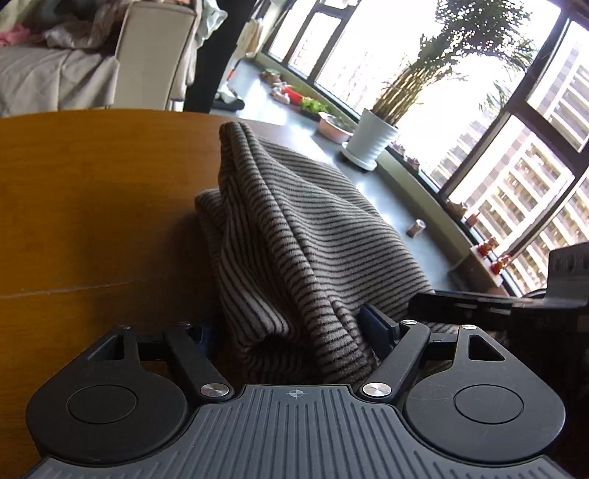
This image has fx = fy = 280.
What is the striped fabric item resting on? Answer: The wooden table
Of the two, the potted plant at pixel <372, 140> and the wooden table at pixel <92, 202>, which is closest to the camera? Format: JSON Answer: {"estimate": "wooden table"}
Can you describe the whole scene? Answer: A crumpled striped cloth lies on a brown wooden table, right in front of a dark gripper. Behind it, a tall plant in a white pot stands by large windows, with tall buildings visible outside. Some pale fabric is draped over furniture at the upper left.
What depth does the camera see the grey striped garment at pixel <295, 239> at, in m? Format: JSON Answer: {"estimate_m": 0.12}
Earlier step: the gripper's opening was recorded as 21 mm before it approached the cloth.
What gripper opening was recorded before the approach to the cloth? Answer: The recorded gripper opening was 21 mm.
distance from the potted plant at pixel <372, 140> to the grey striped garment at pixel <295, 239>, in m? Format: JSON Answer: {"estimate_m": 1.97}
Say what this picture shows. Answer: A gripper is at a wooden table with a bunched-up grey striped piece of fabric on it, in a room with large windows.
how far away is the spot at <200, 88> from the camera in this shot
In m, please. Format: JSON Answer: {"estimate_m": 1.31}
